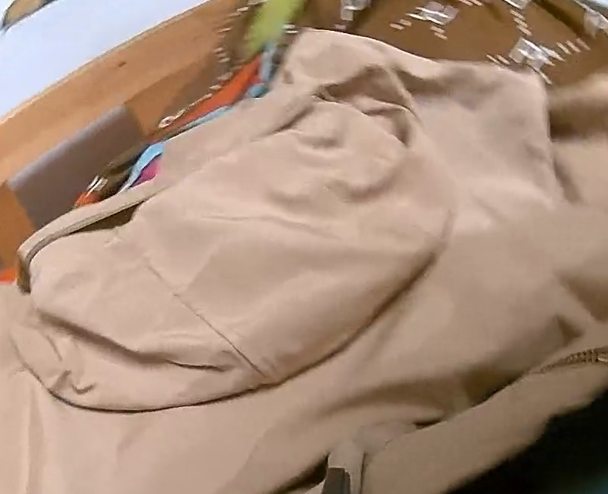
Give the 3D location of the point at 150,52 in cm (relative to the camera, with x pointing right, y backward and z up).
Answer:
(-15.9, -55.5, 20.3)

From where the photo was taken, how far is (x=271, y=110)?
0.431 m

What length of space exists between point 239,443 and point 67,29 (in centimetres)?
50.9

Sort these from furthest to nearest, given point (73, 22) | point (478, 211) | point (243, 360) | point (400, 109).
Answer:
point (73, 22), point (400, 109), point (478, 211), point (243, 360)

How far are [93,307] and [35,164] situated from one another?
0.278m

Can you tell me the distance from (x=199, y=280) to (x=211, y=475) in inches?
4.07

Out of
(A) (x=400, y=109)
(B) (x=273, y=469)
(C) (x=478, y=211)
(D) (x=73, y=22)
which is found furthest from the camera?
(D) (x=73, y=22)

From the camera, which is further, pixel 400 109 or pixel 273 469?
pixel 400 109

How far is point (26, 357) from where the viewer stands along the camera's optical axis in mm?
333

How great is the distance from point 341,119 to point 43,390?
0.261 m

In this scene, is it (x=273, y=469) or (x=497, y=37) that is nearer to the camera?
(x=273, y=469)

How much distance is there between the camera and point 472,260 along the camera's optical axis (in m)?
0.309

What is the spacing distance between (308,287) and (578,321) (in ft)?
0.449

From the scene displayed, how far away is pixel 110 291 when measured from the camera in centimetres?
31.6

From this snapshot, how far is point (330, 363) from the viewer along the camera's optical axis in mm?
295

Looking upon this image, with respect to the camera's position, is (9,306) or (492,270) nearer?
(492,270)

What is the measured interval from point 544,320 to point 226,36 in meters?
0.454

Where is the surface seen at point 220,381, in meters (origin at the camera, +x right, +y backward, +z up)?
(-0.044, -0.291, -0.069)

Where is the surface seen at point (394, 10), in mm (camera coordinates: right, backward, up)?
(77, -491, 220)

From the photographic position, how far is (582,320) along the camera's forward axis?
244 millimetres

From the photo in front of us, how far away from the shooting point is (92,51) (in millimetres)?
588

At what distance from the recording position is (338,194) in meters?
0.342

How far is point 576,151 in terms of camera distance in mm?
337
